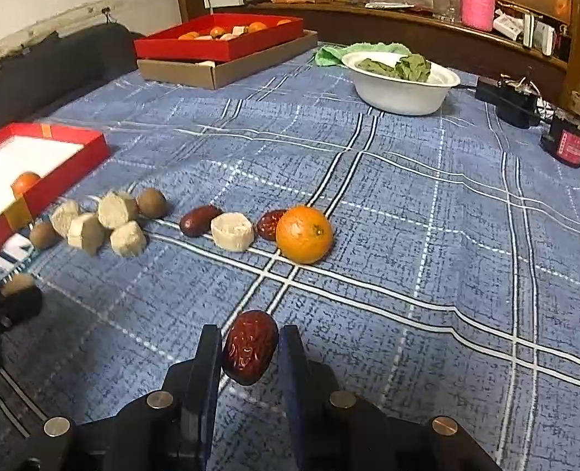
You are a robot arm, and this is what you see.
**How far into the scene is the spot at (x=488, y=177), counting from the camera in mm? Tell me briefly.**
273 millimetres or so.

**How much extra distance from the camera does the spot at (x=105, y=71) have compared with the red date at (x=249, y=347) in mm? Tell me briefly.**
Just about 976 millimetres.

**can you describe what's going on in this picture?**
a black gripper is holding a wrinkly dark red date above a table with a blue and white checked cloth. more food sits in a loose line behind it, including an orange fruit and some pale chunky pieces. further back there are red boxes and a white bowl with something leafy green in it.

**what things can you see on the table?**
dates, an orange fruit, pale chunks, small brown round things, red boxes, a white bowl, black devices

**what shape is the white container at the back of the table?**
it's a round bowl with a wide open top.

